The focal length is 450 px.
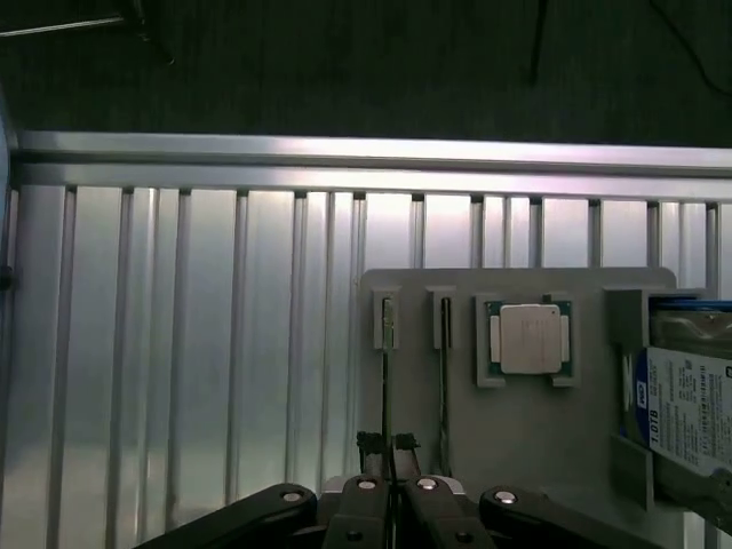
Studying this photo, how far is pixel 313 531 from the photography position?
3.76 inches

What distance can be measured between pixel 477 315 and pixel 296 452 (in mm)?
150

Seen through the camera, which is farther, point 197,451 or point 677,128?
point 677,128

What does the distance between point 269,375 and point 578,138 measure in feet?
3.754

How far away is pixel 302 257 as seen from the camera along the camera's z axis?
306 mm

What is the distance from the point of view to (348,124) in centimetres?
116.0

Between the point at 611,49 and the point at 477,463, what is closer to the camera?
the point at 477,463

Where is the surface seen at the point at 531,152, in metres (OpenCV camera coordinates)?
(0.113, -0.087, 0.305)

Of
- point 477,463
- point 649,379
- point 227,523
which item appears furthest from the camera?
point 477,463

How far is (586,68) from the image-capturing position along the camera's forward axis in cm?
117.8

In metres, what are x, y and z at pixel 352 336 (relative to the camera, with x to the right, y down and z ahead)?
(-0.008, 0.038, 0.303)

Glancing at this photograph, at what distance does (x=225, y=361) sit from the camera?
11.89 inches

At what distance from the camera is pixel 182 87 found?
1.163 metres

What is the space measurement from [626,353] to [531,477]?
0.324ft

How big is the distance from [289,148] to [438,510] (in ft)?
0.862

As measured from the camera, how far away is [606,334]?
29.1 cm

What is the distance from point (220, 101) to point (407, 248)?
3.434 feet

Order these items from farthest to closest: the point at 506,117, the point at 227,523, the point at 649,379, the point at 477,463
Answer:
the point at 506,117
the point at 477,463
the point at 649,379
the point at 227,523

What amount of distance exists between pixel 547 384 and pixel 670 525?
4.76 inches

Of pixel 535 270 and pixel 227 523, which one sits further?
pixel 535 270

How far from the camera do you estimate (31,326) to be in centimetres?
30.3

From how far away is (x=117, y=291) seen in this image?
0.999ft

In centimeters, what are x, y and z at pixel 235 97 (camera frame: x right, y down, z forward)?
(-33.7, -47.3, 116.2)
